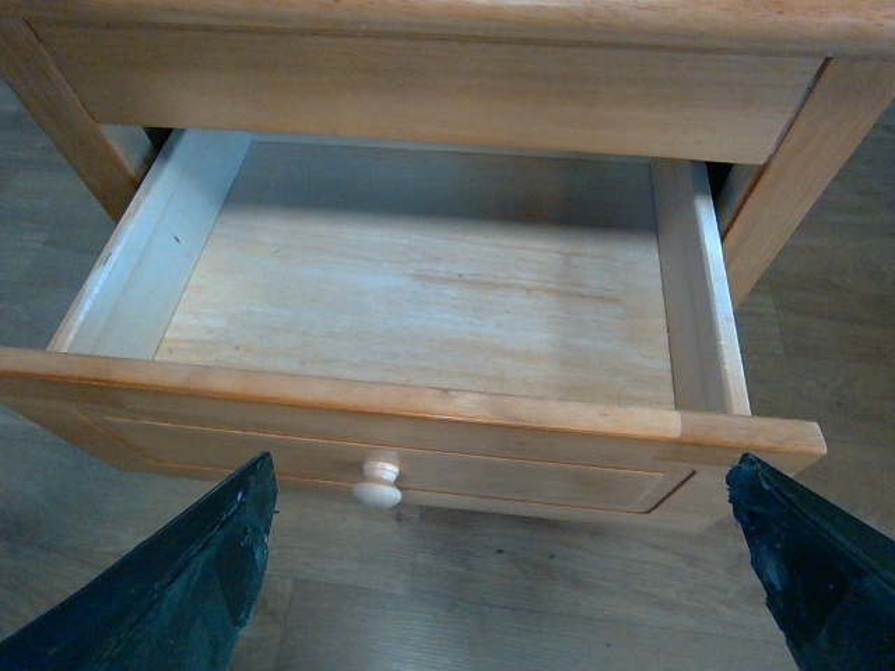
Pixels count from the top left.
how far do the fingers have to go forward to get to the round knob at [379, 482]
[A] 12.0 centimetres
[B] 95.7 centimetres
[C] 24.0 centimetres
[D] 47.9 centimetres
A
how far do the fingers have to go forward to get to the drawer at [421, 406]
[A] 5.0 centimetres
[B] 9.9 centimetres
B
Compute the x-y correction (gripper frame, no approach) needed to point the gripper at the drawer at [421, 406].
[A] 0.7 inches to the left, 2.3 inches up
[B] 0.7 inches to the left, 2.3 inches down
B
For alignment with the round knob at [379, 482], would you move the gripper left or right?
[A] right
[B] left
B
